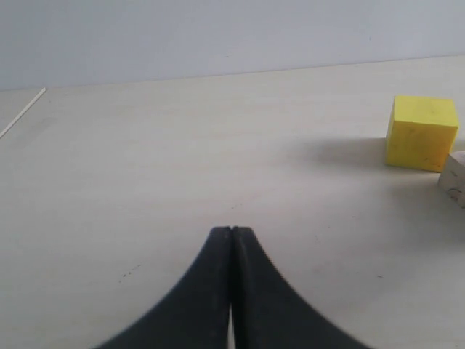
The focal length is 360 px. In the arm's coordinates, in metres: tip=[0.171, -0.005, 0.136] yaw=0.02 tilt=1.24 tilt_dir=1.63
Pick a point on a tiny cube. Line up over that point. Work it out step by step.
Tiny cube: pixel (423, 123)
Going straight down, the gripper lands: below the picture
Gap right in the picture: about 0.183 m
Gap up in the picture: about 0.234 m
Picture right, in the arm's axes = (cos(yaw), sin(yaw)) = (cos(0.02), sin(0.02)) = (1.000, 0.020)
Picture up, in the arm's axes = (-sin(yaw), cos(yaw)) = (-0.020, 1.000)
Move = gap right * picture right + gap up * picture up = 0.183 * (1.000, 0.020) + 0.234 * (-0.020, 1.000) = (0.178, 0.238) m
Target = tip + move = (0.171, -0.005) + (0.178, 0.238) = (0.349, 0.233) m
Distance to move = sqrt(0.178^2 + 0.238^2) = 0.297 m
Lined up to begin with (within 0.02 m)? 0.297 >= 0.02, so no
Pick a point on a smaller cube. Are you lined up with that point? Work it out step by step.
Smaller cube: pixel (453, 176)
Going straight down, the gripper lands: below the picture
Gap right in the picture: about 0.201 m
Gap up in the picture: about 0.192 m
Picture right, in the arm's axes = (cos(yaw), sin(yaw)) = (cos(0.02), sin(0.02)) = (1.000, 0.020)
Picture up, in the arm's axes = (-sin(yaw), cos(yaw)) = (-0.020, 1.000)
Move = gap right * picture right + gap up * picture up = 0.201 * (1.000, 0.020) + 0.192 * (-0.020, 1.000) = (0.197, 0.196) m
Target = tip + move = (0.171, -0.005) + (0.197, 0.196) = (0.368, 0.191) m
Distance to move = sqrt(0.197^2 + 0.196^2) = 0.278 m
Lined up (within 0.02 m)? 0.278 >= 0.02, so no
